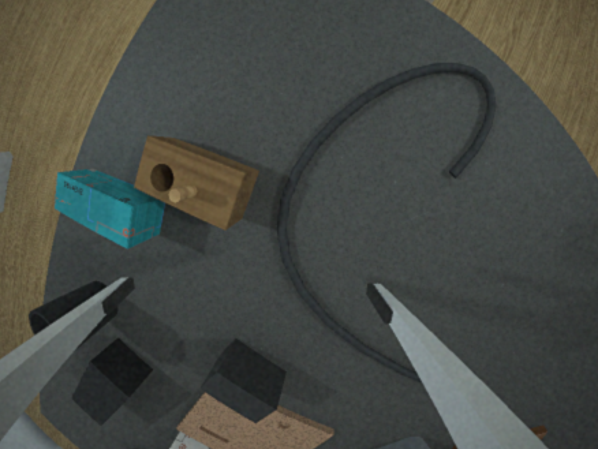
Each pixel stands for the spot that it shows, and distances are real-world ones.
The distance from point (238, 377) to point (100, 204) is 15.2 cm.
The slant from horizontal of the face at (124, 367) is 90 degrees.
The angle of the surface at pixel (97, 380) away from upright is 89 degrees.
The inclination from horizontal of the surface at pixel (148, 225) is 90 degrees.
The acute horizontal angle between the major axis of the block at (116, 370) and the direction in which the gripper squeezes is 51 degrees.
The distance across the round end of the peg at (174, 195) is 0.7 cm.
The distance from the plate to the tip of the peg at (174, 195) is 2.0 cm.
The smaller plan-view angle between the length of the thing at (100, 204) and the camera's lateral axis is 18 degrees.
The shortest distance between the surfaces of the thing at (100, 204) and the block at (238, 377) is 10.2 cm.
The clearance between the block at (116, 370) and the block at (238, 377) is 8.6 cm.
